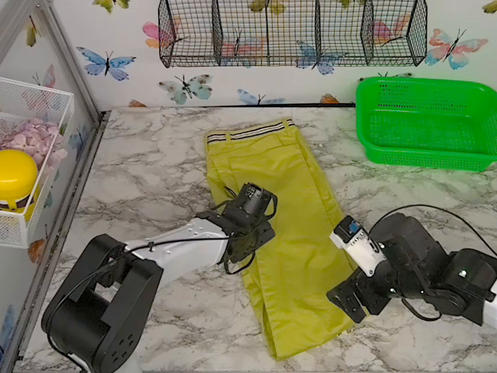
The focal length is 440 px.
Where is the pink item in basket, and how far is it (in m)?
(40, 139), 0.701 m
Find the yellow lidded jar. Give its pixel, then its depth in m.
(7, 177), 0.643 m
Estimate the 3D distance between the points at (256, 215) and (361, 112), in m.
0.476
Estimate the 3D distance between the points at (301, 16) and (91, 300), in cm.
72.6
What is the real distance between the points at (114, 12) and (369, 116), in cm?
69.6
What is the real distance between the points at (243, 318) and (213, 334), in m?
0.065
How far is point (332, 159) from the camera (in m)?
1.140
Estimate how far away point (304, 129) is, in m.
1.212
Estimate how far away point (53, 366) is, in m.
0.824
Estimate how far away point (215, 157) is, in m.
1.109
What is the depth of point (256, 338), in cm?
85.8
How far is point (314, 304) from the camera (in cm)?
87.8
